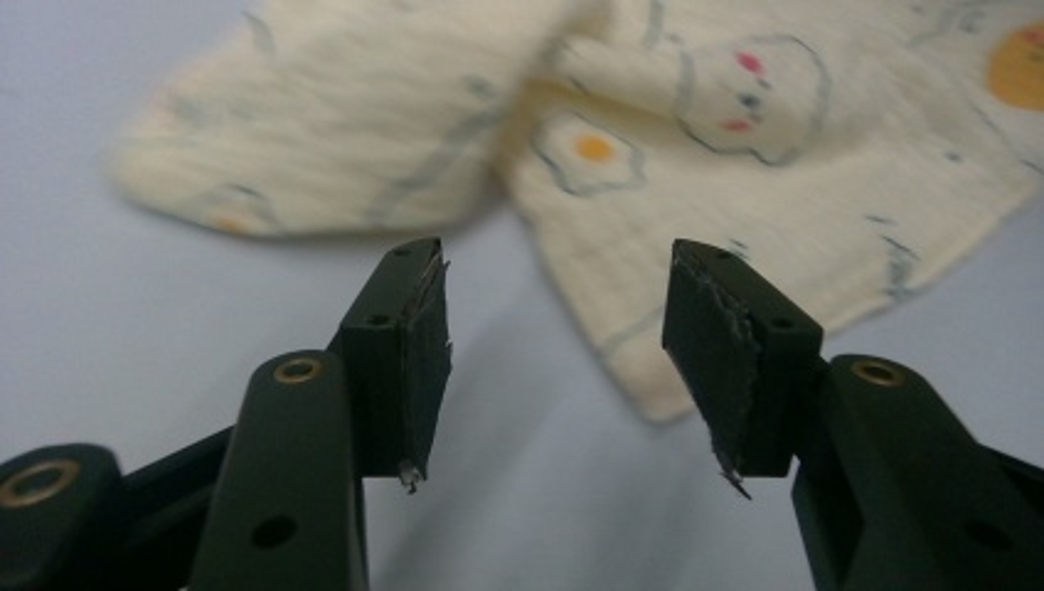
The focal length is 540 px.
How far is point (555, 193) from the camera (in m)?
0.157
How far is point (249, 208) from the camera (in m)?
0.151
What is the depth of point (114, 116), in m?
0.163
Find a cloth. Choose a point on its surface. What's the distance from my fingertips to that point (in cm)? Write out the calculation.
Where the fingertips would meet: at (569, 305), depth: about 11.2 cm
Cloth: at (759, 129), depth: about 17.0 cm
Ahead = object depth - fingertip depth = 17.0 - 11.2 = 5.8 cm
Right of the fingertips: about 6.6 cm
Down from the fingertips: about -5.5 cm
Total distance = sqrt(ahead^2 + right^2 + down^2) = sqrt(5.8^2 + 6.6^2 + (-5.5)^2) = 10.4 cm
